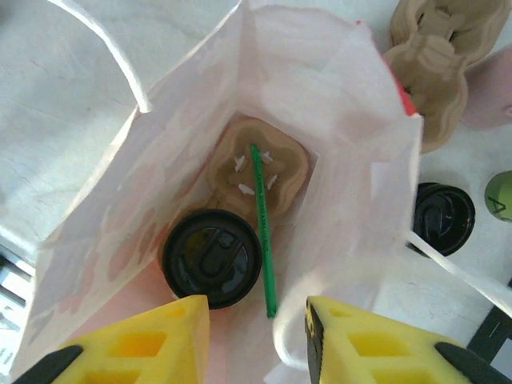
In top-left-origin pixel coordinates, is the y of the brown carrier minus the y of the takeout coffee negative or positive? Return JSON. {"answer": "negative"}
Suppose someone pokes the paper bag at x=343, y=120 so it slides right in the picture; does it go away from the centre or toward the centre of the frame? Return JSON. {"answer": "away from the centre"}
